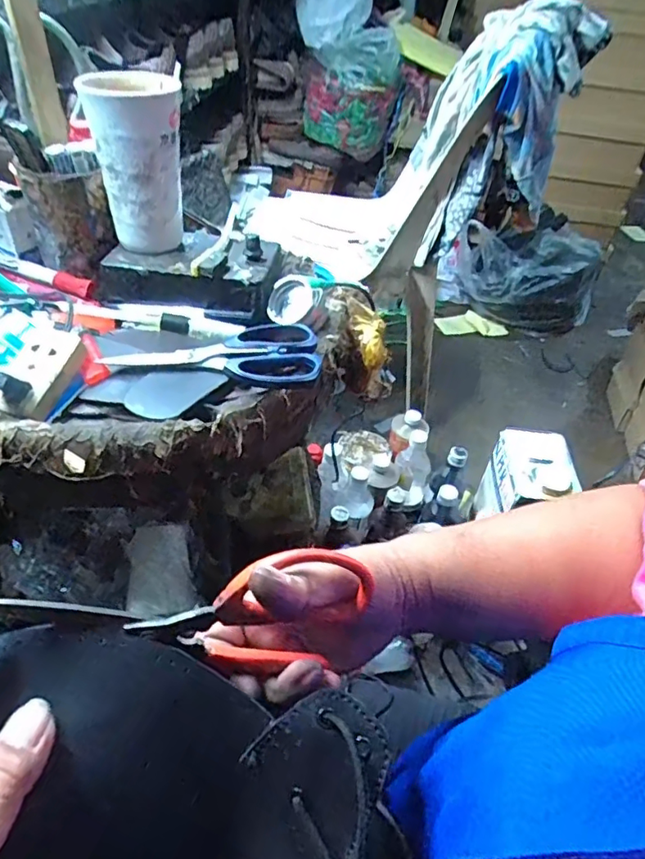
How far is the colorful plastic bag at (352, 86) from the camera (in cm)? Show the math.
Edge pixels: (364, 28), (364, 162)
Physical size: about 38.0 cm
Apparent size = 162 - 28 = 134 px
Focal length: about 550 px
Depth = focal length * physical size / apparent size = 550 * 38.0 / 134 = 156.0 cm
